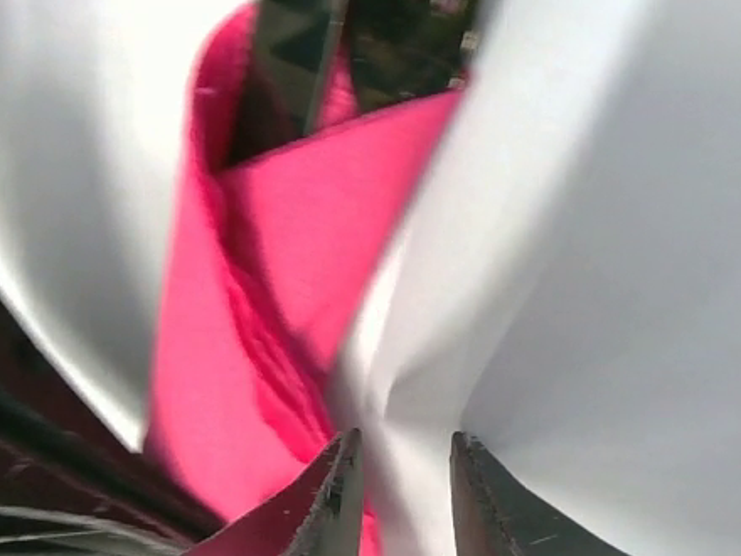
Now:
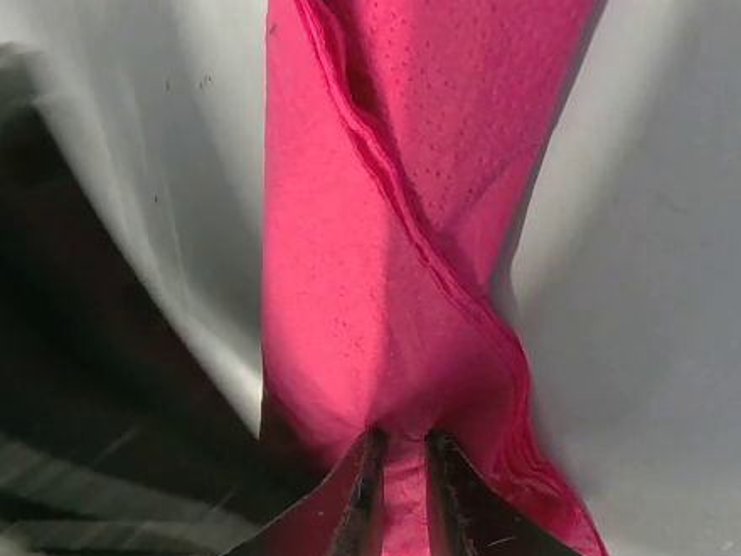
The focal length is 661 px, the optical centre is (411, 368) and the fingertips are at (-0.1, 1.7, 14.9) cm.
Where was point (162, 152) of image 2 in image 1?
[63, 234]
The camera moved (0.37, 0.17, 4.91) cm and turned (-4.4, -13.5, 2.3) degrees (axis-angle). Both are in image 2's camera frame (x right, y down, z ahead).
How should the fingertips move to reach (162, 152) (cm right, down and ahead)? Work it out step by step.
Match in image 1: (63, 234)
Lens distortion: small
With the camera's turn undone = (63, 234) rotated by (4.4, 13.5, -2.3) degrees = (233, 205)
Shift in x = 233 - 162 = 71 px
Pixels from centre = 233 - 411 = -178 px
Depth = (focal length · move right - pixels from centre · move ahead) / shift = (661 · 0.37 - (-178) · 4.91) / 71 = (244.57 - (-873.98)) / 71 = 1118.55 / 71 = 15.8 cm
Right of the camera = (x - centre x) · depth / focal length = (162 - 411) · 15.8 / 661 = -6.0 cm
Down from the camera = (y - centre y) · depth / focal length = (152 - 368) · 15.8 / 661 = -5.2 cm
Offset = (right, down, depth) - fingertips = (-6.0, -5.2, 15.8) - (-0.1, 1.7, 14.9) = (-5.9, -6.9, 0.9) cm
If I closed now, would that point be between the fingertips? no
